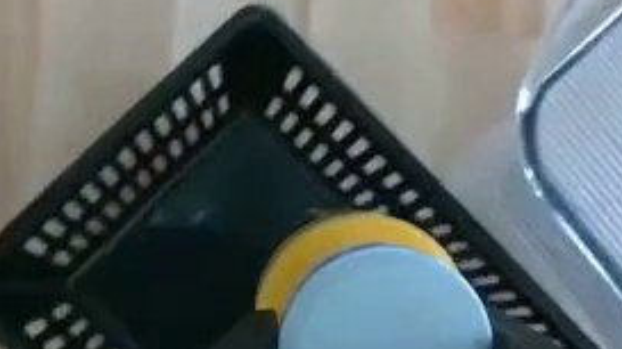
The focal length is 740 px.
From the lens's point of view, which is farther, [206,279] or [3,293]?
[206,279]

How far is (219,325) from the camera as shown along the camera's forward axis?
24.5cm

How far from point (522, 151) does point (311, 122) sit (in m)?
0.086

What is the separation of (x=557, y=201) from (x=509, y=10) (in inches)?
2.83

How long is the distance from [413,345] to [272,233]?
162 millimetres

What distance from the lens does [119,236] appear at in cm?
24.2

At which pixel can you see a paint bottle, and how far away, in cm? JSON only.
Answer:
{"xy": [381, 347], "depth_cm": 9.0}

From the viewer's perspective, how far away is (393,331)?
0.297 ft

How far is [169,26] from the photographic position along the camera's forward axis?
0.839ft

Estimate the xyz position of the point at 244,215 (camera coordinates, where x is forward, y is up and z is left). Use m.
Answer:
(0.250, -0.014, 0.022)

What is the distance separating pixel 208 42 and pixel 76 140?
0.231 feet

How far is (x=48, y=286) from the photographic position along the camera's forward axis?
0.740 ft

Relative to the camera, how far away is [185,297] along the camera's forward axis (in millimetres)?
244

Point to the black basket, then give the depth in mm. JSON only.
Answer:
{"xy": [85, 306], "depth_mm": 237}

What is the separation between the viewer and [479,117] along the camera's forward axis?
26.8 centimetres

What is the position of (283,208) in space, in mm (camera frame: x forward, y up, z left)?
(252, -12, 9)

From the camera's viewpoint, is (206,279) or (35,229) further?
(206,279)

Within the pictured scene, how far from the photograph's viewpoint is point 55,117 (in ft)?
0.810

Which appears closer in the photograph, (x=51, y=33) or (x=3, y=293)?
(x=3, y=293)
